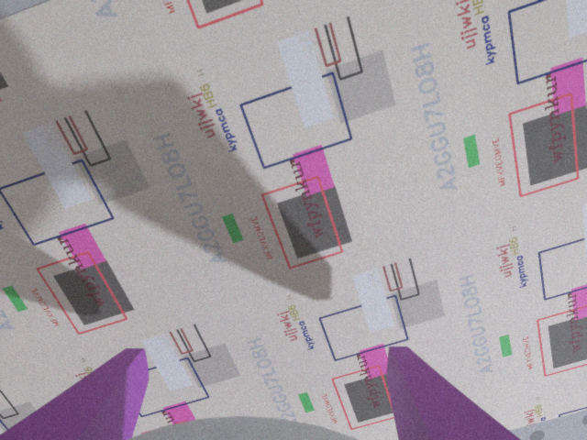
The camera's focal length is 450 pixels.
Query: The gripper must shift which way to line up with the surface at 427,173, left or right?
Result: right
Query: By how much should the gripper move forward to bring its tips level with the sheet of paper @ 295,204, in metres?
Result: 0.019 metres
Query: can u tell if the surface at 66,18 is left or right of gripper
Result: left
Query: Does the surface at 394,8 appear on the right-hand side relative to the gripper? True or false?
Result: true
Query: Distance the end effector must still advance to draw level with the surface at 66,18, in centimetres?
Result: 1.6 centimetres
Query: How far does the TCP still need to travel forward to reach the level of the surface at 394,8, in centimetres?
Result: 2.0 centimetres
